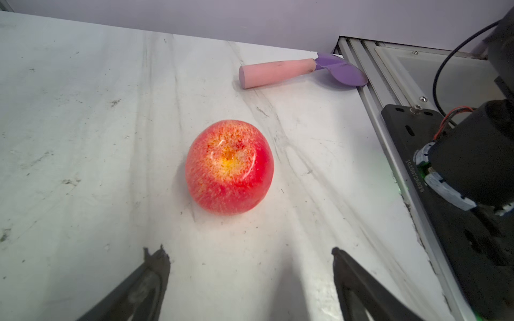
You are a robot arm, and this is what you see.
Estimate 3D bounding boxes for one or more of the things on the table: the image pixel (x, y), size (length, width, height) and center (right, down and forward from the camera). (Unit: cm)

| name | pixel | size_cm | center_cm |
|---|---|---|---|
| red apple | [229, 166] | [5.2, 4.2, 5.9] | [-1.8, 1.3, 12.3] |

